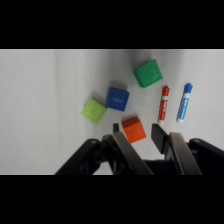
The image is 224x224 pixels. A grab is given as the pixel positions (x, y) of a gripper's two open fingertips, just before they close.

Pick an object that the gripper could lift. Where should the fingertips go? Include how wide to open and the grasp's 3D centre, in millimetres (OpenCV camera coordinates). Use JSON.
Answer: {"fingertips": [[177, 102], [189, 103]], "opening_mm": 39, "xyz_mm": [233, -33, 396]}

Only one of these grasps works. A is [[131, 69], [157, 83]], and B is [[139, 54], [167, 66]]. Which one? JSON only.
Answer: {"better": "A", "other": "slips"}

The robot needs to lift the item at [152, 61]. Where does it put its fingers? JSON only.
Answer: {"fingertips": [[139, 62], [152, 85]]}

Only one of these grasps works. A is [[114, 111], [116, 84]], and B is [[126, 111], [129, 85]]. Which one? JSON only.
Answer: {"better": "A", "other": "off_balance"}

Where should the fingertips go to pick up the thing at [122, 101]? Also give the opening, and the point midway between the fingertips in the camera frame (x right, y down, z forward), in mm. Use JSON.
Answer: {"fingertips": [[96, 93], [106, 116]], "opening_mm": 79, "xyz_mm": [-34, -27, 374]}

